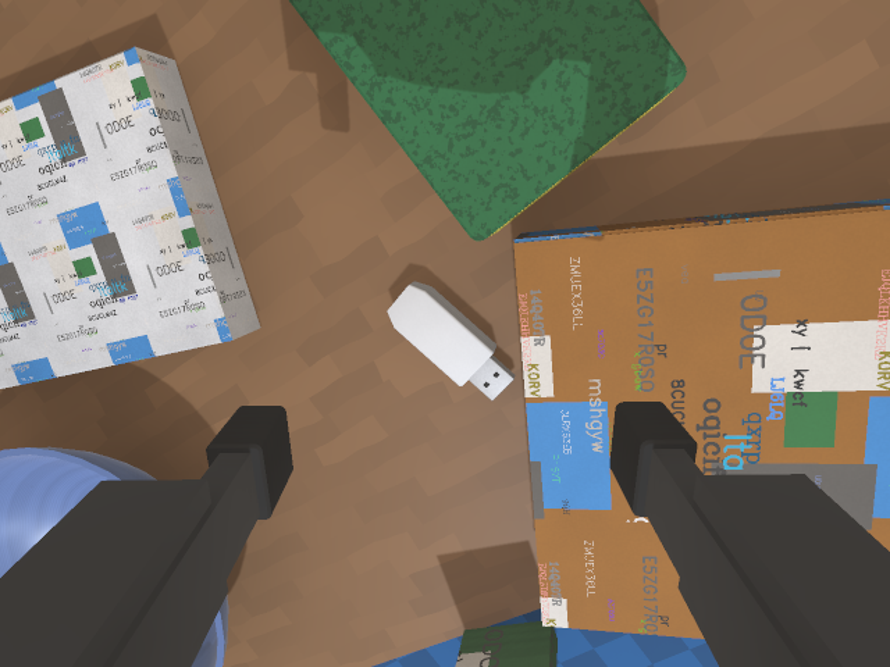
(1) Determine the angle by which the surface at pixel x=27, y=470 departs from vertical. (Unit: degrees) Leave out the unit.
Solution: 37
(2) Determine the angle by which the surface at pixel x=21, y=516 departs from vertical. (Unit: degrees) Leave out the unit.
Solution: 43
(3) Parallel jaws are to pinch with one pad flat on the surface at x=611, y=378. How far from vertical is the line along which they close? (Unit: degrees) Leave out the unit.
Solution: 0
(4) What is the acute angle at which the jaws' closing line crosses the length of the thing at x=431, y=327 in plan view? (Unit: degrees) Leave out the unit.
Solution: 41
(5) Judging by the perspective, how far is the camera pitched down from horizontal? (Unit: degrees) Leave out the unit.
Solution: 71
